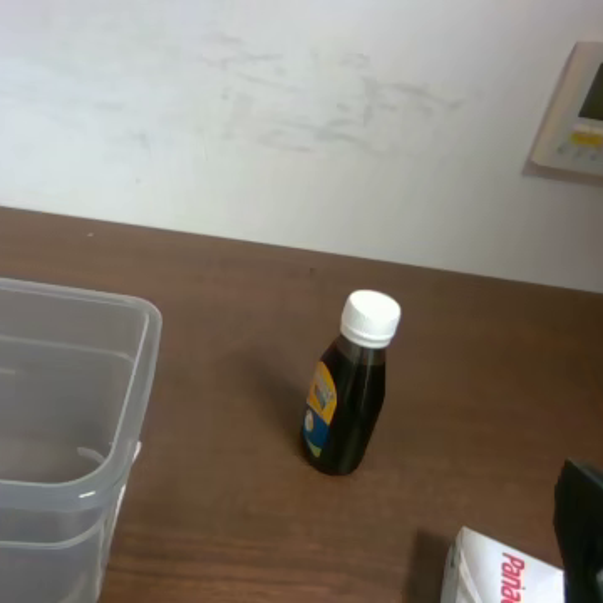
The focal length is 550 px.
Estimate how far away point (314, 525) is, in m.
0.301
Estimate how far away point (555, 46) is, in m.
0.555
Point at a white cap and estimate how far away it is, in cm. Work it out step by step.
Pixel: (374, 310)
Edge pixels: (343, 310), (396, 328)
Apparent span = sqrt((396 - 343)**2 + (328 - 310)**2) = 56 px
Real span ~ 2.9 cm
Distance = focal length * real span / apparent span = 550 * 2.9 / 56 = 28.5 cm
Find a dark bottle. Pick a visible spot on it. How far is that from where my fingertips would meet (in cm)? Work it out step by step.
Where the fingertips would meet: pixel (250, 499), depth ~ 9.5 cm
Dark bottle: pixel (347, 386), depth ~ 30.8 cm
Ahead = object depth - fingertip depth = 30.8 - 9.5 = 21.3 cm
Right of the fingertips ~ 5.5 cm
Down from the fingertips ~ 1.4 cm
Total distance = sqrt(ahead**2 + right**2 + down**2) = sqrt(21.3**2 + 5.5**2 + 1.4**2) = 22.0 cm
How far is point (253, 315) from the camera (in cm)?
49.6
